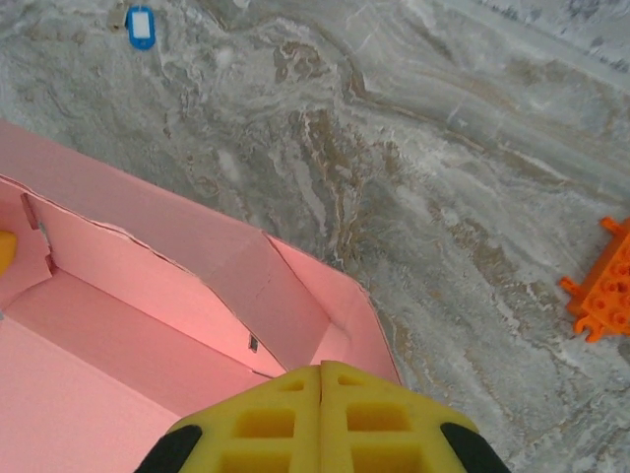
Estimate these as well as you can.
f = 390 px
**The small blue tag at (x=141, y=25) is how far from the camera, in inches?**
14 in or so.

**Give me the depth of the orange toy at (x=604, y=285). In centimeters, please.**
27 cm from the camera.

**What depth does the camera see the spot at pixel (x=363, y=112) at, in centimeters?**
34 cm.

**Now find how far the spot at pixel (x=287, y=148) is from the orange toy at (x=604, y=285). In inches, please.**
Roughly 10 in.

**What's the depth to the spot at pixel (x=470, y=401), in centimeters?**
About 27 cm.

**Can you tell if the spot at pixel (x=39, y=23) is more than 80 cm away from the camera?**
No.

